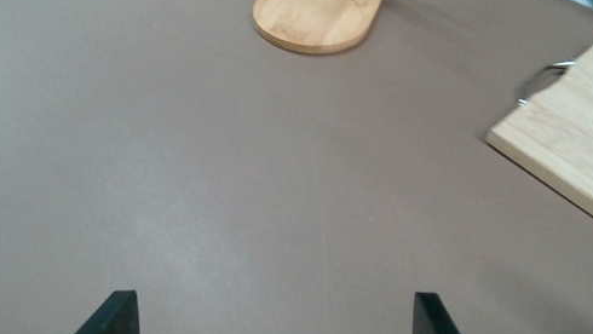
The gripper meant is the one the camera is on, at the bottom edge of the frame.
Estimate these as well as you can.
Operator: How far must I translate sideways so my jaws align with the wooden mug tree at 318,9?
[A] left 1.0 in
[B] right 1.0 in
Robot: B
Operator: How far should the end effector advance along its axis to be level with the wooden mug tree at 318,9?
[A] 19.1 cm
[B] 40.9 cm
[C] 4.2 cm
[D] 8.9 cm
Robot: B
